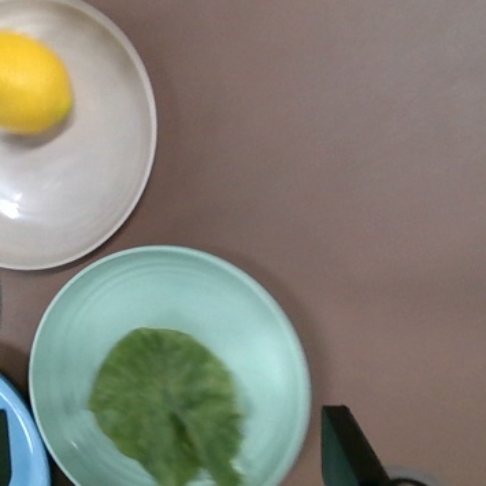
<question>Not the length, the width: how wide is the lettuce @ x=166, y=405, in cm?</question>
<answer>That'd be about 11.5 cm.</answer>
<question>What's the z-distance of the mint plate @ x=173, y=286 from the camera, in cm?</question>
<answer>It's about 37.2 cm away.</answer>
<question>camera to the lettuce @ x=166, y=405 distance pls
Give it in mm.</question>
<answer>The camera is 369 mm from the lettuce @ x=166, y=405.</answer>
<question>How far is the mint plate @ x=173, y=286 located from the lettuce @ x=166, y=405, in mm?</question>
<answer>83 mm</answer>
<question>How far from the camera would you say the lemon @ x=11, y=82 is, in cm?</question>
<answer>Looks like 33.4 cm.</answer>
